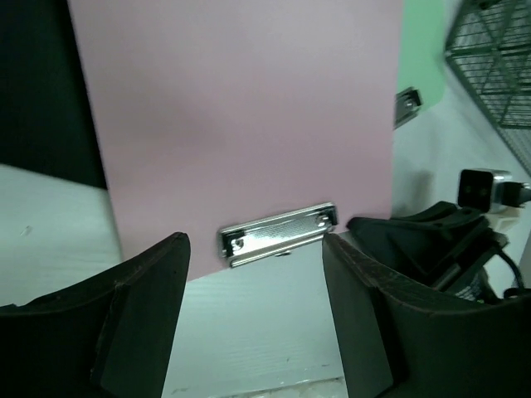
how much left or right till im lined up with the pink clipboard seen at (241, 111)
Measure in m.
Left by 0.011 meters.
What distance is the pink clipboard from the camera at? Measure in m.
0.209 meters.
